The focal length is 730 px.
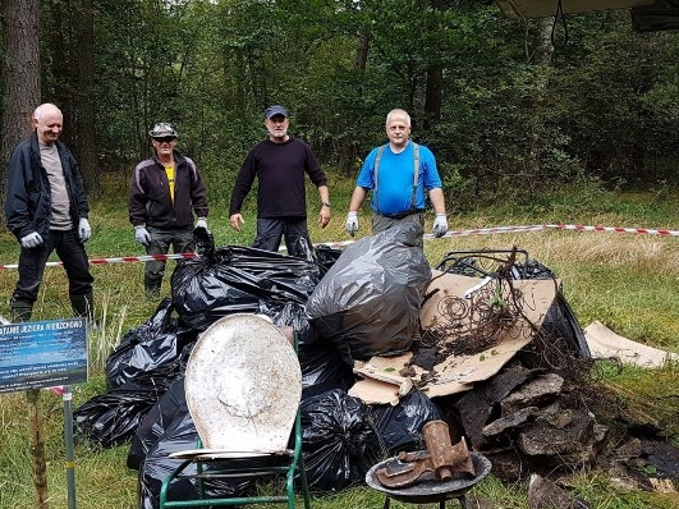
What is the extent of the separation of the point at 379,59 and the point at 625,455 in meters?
12.9

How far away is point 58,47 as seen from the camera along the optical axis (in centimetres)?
1695

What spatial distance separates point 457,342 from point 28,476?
210 centimetres

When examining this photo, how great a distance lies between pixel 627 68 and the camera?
15.1 metres

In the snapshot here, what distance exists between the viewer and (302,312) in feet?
13.3

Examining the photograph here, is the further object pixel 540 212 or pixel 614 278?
pixel 540 212

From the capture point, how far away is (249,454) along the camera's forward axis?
8.07 ft

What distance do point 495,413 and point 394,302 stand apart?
76 centimetres

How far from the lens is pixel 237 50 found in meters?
20.5

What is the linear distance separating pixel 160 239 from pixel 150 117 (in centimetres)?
1389

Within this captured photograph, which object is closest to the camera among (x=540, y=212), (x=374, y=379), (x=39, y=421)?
(x=39, y=421)

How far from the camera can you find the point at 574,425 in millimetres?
3092

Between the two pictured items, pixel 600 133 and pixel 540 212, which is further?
pixel 600 133

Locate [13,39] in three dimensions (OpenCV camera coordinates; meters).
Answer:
(-3.86, -2.55, 8.82)

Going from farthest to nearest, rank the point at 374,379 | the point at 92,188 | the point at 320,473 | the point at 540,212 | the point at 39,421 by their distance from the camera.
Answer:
the point at 92,188 > the point at 540,212 > the point at 374,379 > the point at 320,473 > the point at 39,421

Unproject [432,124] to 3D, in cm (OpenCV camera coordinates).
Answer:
(175, -242, 1376)

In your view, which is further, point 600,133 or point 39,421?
point 600,133

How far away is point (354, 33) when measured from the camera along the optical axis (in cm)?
1381

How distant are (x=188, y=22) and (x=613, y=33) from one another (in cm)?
1069

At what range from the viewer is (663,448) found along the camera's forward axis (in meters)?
3.17

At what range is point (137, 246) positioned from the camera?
968cm

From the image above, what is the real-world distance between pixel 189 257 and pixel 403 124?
6.91ft

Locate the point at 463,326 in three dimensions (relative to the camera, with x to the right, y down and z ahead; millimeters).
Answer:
(634, 370, 3739)
